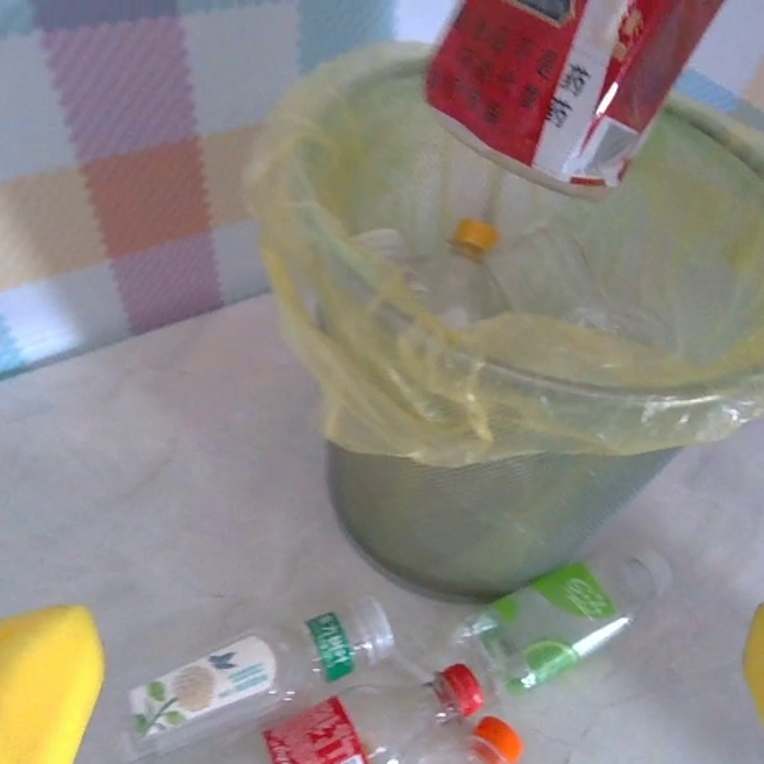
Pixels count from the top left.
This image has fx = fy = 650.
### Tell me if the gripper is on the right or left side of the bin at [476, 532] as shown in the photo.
Left

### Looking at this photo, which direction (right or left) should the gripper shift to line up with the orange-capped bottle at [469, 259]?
Right

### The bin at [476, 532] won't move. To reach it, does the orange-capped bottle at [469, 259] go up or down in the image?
Down

